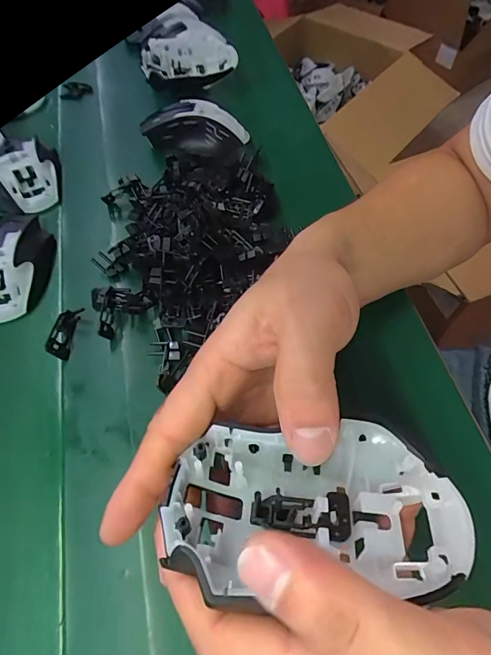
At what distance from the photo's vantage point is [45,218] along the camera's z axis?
0.397 m

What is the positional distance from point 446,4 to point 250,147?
1.186 metres

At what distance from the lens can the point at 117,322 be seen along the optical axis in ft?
1.083

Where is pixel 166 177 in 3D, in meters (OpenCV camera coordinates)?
(-0.078, -0.149, 0.386)

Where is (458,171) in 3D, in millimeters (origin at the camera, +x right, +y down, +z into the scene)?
(179, -131, 327)

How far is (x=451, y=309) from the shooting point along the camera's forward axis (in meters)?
0.693

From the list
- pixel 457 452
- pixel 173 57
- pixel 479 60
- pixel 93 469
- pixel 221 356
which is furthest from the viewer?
pixel 479 60

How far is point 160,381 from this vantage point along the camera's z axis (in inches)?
11.36

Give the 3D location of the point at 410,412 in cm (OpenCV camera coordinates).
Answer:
(17.9, 9.2, 42.3)

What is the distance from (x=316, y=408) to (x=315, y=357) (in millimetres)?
20

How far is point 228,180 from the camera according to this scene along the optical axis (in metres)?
0.377

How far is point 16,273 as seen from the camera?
1.116 ft

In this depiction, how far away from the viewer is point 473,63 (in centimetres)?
126.2

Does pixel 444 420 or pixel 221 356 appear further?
pixel 444 420

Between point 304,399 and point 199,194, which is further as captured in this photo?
point 199,194

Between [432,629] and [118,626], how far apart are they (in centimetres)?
20.5

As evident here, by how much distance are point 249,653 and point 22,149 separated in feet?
1.519

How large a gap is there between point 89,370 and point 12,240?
0.140m

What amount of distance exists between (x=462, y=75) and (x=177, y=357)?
4.893 ft

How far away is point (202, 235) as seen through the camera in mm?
340

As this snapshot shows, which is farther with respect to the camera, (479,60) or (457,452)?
(479,60)

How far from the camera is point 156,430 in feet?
0.570

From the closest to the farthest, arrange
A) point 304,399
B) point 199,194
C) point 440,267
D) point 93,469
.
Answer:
point 304,399, point 93,469, point 440,267, point 199,194
